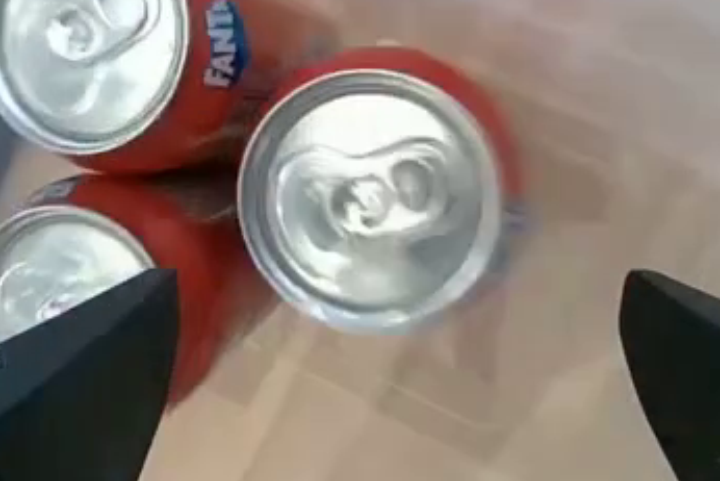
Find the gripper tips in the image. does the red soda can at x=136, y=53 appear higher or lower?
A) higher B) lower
A
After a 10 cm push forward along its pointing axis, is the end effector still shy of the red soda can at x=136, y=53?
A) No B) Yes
A
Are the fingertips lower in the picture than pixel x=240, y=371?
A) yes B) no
B
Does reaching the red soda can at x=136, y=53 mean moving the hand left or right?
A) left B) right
A
